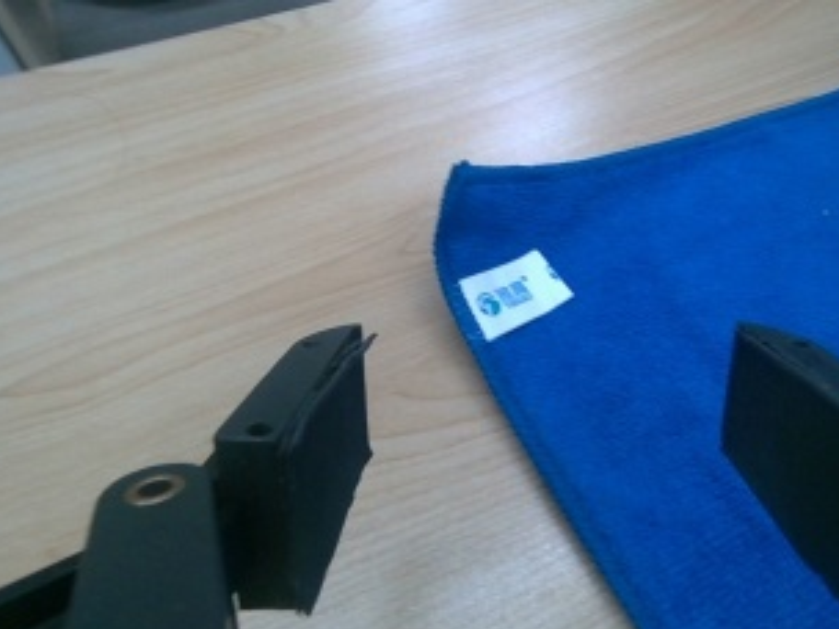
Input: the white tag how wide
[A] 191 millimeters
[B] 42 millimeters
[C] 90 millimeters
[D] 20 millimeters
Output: [D] 20 millimeters
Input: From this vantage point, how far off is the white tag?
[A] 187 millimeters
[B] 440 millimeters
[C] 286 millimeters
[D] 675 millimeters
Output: [A] 187 millimeters
